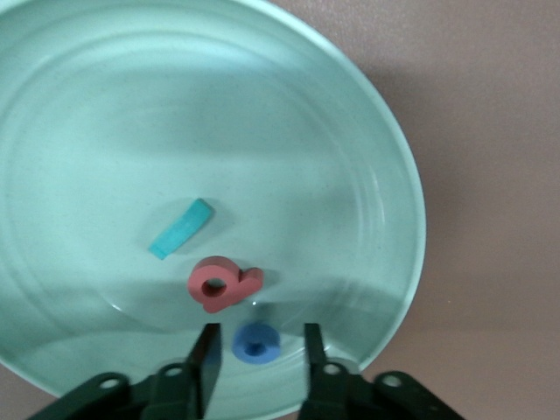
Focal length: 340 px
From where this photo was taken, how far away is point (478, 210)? Roughly 156 millimeters.
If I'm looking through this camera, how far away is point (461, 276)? Roughly 170 millimeters.
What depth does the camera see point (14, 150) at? Roughly 132 millimeters.
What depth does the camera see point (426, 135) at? Roughly 141 millimeters.
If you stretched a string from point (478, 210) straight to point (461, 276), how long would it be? Roughly 36 millimeters.
